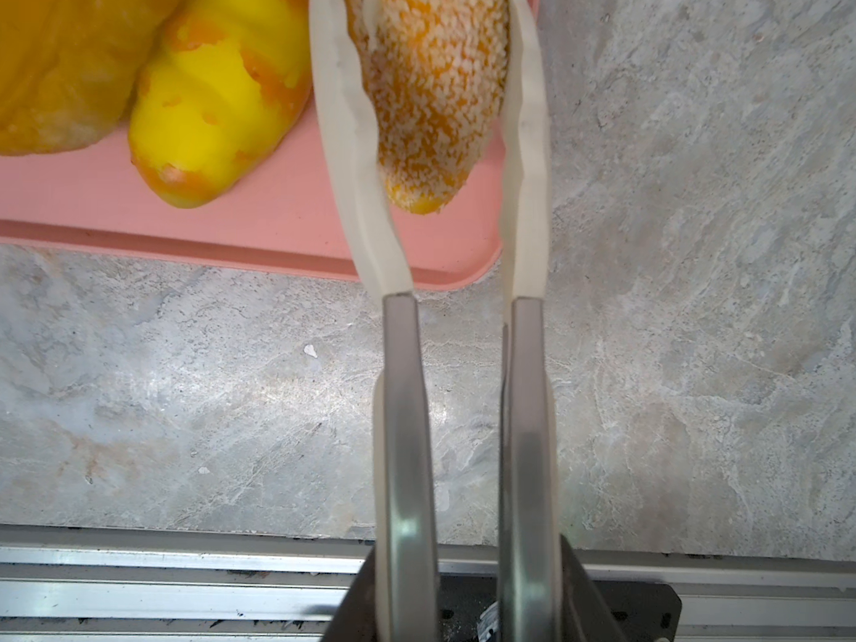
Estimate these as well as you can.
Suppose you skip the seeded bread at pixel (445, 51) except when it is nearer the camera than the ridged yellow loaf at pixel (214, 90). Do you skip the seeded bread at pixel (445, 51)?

No

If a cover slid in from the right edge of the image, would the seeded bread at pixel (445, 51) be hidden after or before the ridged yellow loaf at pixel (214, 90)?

Before

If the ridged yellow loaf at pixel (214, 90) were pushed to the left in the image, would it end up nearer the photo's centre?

No

